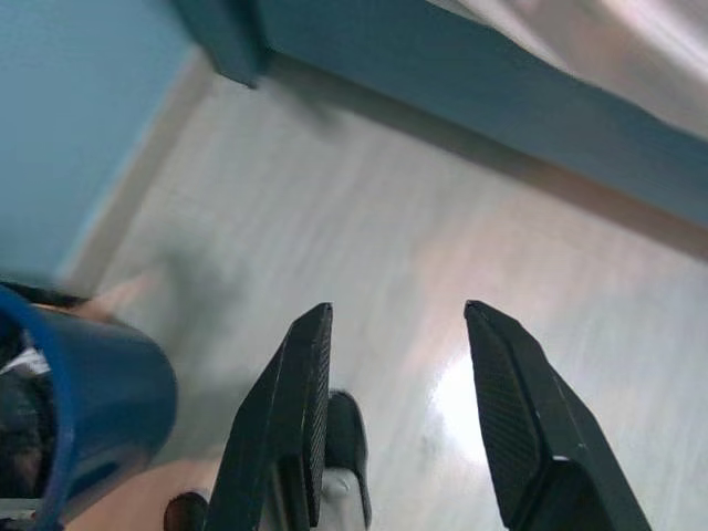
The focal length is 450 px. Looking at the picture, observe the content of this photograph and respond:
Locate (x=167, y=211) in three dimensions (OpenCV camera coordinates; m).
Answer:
(-0.281, -0.068, 0.676)

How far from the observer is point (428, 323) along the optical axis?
63.4 centimetres

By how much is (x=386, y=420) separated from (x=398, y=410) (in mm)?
21

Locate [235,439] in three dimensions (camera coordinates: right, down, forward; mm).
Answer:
(-19, 29, 72)

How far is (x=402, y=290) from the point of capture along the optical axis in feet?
2.122

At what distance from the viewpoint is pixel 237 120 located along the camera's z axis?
2.293 feet

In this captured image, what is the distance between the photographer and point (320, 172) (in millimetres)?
684

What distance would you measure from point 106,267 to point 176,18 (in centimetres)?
36.3

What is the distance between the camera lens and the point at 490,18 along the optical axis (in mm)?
363

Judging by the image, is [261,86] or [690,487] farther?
[261,86]

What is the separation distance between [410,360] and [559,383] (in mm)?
559

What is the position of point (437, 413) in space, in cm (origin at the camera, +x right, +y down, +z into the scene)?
(11.4, 21.2, 60.6)

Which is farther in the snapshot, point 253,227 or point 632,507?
point 253,227

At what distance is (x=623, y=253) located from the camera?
64.3cm

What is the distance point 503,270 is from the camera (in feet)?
2.124

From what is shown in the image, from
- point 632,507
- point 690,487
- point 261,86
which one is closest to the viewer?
point 632,507

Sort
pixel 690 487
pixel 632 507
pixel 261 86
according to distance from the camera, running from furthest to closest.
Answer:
pixel 261 86 → pixel 690 487 → pixel 632 507

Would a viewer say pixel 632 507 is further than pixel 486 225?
No

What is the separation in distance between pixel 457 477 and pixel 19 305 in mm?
539

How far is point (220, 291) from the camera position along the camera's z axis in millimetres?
653

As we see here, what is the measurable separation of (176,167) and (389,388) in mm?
458

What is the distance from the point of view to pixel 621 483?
64 mm

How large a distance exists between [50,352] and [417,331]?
43.1cm
